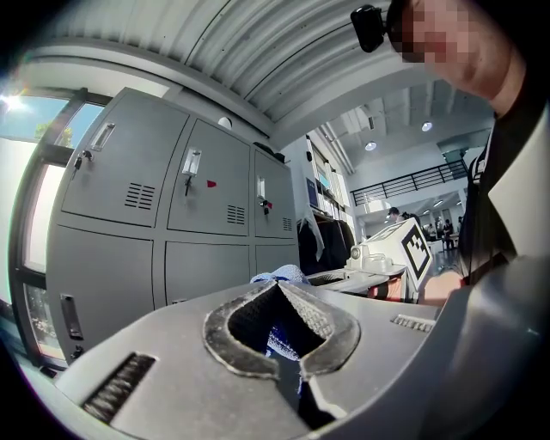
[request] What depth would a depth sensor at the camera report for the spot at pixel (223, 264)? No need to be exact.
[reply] Somewhere near 37 cm.
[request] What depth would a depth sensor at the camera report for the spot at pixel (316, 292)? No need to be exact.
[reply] Somewhere near 8 cm.
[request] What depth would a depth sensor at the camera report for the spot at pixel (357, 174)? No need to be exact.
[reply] Somewhere near 548 cm.
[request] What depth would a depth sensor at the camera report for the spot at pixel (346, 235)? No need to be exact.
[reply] Somewhere near 152 cm.
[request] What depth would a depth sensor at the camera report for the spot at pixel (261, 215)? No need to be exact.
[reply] Somewhere near 53 cm.
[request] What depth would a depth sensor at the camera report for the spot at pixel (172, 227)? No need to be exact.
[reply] Somewhere near 28 cm.
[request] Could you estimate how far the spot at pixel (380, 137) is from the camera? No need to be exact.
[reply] I'd say 390 cm.
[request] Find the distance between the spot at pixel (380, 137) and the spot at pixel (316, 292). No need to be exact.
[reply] Just about 659 cm.
